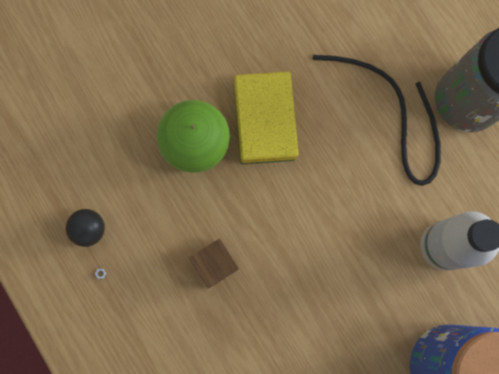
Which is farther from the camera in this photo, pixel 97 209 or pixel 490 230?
pixel 97 209

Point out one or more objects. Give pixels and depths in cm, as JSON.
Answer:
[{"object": "sponge", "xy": [265, 118], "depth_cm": 74.9}, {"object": "bottle", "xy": [461, 241], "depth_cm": 66.7}]

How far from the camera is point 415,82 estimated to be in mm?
790

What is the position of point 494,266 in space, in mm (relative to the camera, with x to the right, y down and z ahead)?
(269, 88, 765)

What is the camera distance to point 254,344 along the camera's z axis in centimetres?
73.5

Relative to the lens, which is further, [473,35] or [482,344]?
[473,35]

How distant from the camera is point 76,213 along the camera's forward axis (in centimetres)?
71.3

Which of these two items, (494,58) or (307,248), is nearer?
(494,58)

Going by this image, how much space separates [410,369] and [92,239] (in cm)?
35.8

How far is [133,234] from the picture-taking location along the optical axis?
746 millimetres

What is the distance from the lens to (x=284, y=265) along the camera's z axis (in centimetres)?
75.1

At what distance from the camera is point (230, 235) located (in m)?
0.752

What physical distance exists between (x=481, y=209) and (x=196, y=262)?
0.323 m

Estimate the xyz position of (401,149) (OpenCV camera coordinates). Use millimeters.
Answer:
(170, -42, 776)

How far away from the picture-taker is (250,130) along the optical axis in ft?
2.447

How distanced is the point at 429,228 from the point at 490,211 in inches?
3.14

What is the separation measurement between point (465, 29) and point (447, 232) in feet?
0.876

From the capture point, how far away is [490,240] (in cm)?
64.7
